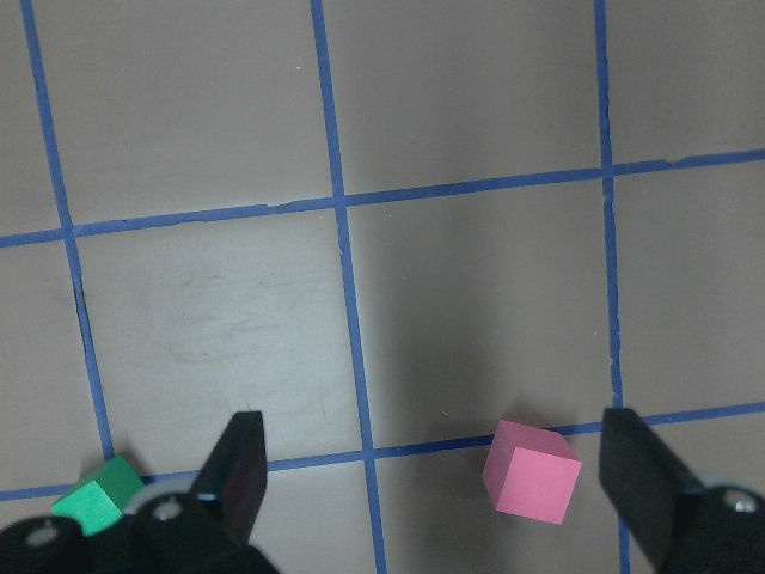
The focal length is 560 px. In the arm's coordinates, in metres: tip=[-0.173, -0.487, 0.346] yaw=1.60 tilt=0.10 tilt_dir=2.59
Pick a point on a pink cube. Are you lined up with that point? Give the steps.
Pink cube: pixel (532, 466)
Where the gripper would land: (393, 280)
Offset right in the picture ≈ 0.113 m
Offset up in the picture ≈ -0.155 m
Picture right, in the arm's axes = (cos(yaw), sin(yaw)) = (cos(1.60), sin(1.60)) = (-0.029, 1.000)
Picture up, in the arm's axes = (-sin(yaw), cos(yaw)) = (-1.000, -0.029)
Move = offset right × picture right + offset up × picture up = 0.113 × (-0.029, 1.000) + (-0.155) × (-1.000, -0.029) = (0.152, 0.117) m
Target = tip + move = (-0.173, -0.487) + (0.152, 0.117) = (-0.021, -0.370) m
Distance to move = √(0.152² + 0.117²) = 0.192 m
Lined up (within 0.02 m)? 0.192 ≥ 0.02, so no
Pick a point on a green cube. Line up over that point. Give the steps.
Green cube: pixel (97, 501)
Where the gripper would land: (393, 280)
Offset right in the picture ≈ -0.256 m
Offset up in the picture ≈ -0.178 m
Picture right, in the arm's axes = (cos(yaw), sin(yaw)) = (cos(1.60), sin(1.60)) = (-0.029, 1.000)
Picture up, in the arm's axes = (-sin(yaw), cos(yaw)) = (-1.000, -0.029)
Move = offset right × picture right + offset up × picture up = -0.256 × (-0.029, 1.000) + (-0.178) × (-1.000, -0.029) = (0.185, -0.251) m
Target = tip + move = (-0.173, -0.487) + (0.185, -0.251) = (0.012, -0.738) m
Distance to move = √(0.185² + (-0.251)²) = 0.312 m
Lined up before moving (within 0.02 m)? 0.312 ≥ 0.02, so no
